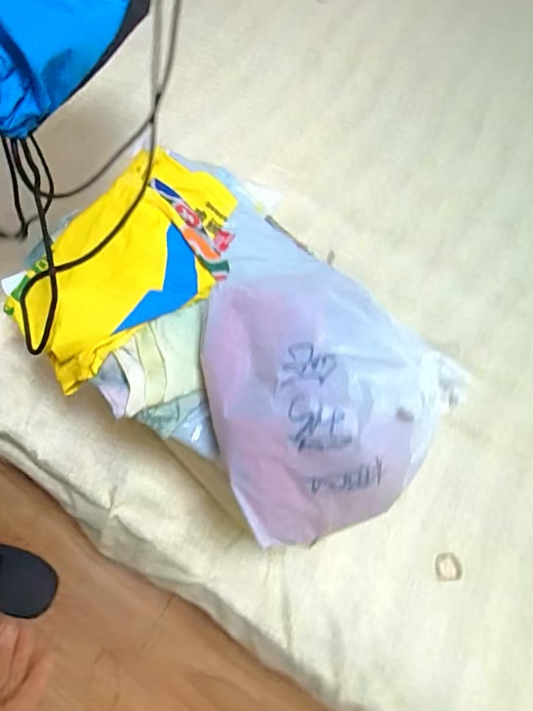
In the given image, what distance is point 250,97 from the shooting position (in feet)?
3.208

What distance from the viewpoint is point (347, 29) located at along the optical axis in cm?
105.1

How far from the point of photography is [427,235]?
3.081 feet

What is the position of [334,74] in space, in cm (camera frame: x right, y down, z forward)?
(14.1, -59.1, 99.9)

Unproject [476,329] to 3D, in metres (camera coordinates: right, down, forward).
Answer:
(0.342, -0.056, 0.906)

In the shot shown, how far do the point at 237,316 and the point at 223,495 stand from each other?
13.90 inches

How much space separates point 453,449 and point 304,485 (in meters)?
0.434

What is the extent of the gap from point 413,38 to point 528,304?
24.63 inches

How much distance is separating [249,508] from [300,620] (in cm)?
31.2

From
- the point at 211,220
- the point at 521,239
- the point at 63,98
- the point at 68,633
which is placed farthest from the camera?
the point at 68,633

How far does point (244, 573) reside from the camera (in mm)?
748

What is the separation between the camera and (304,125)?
97.1 cm

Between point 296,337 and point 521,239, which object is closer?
point 296,337

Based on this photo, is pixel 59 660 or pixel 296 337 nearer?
pixel 296 337

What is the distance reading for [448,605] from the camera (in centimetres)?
78.5

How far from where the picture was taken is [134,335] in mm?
537

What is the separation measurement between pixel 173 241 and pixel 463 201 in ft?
2.108

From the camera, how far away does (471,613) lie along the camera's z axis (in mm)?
784

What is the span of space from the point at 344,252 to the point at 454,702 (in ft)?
2.084

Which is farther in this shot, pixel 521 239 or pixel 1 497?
pixel 1 497

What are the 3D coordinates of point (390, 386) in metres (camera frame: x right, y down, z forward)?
(0.097, 0.020, 0.441)

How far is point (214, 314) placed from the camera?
0.488 meters

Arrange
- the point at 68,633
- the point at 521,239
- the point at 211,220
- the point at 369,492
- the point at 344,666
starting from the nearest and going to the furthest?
the point at 369,492
the point at 211,220
the point at 344,666
the point at 521,239
the point at 68,633
